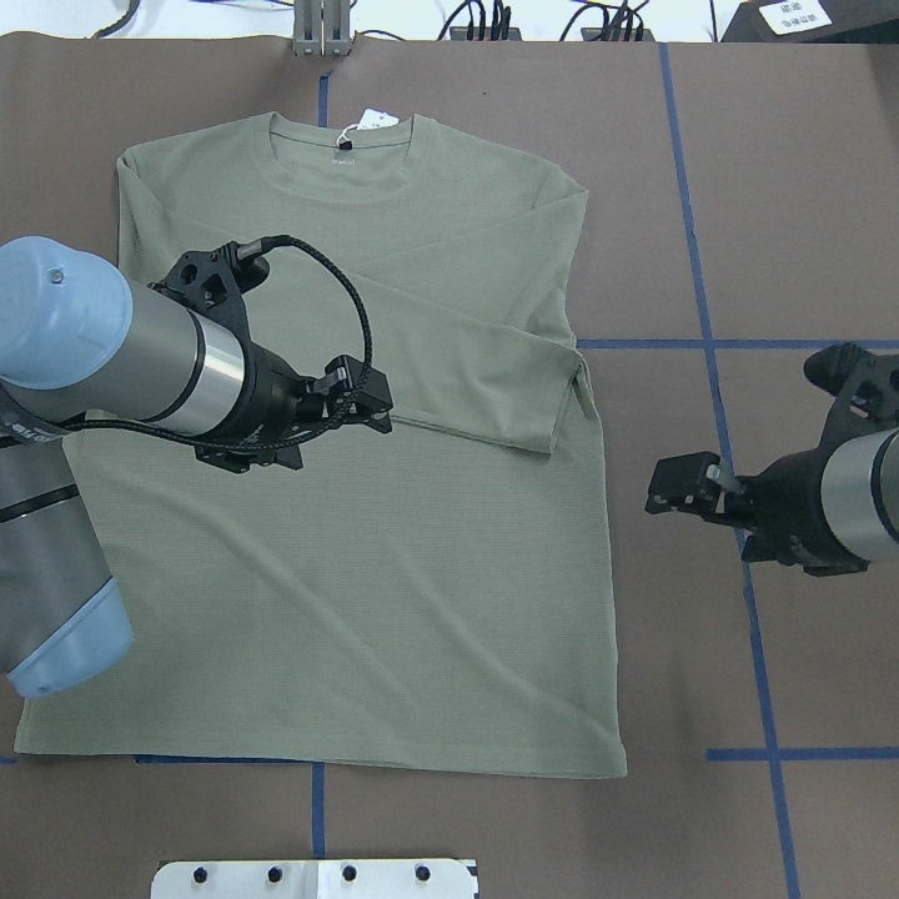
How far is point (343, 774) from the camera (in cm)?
75.4
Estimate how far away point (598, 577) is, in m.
0.81
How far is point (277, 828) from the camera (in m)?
0.74
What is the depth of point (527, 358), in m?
0.87
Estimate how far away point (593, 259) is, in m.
0.94
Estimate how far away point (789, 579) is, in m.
0.82
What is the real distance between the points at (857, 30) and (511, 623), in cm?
90.6
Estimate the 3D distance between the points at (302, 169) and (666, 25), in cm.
59.9
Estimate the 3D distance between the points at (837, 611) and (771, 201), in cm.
45.7
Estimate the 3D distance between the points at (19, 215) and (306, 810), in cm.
67.7
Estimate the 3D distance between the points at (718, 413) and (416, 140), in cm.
44.2
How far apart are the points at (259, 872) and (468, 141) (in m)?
0.77
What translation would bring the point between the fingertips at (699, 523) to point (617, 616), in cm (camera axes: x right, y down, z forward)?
-3.6, 9.3, 9.7
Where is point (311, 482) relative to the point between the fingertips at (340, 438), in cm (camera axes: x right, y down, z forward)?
-2.8, 4.1, 13.5
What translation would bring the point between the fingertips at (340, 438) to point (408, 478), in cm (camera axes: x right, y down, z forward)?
6.6, 3.7, 14.2
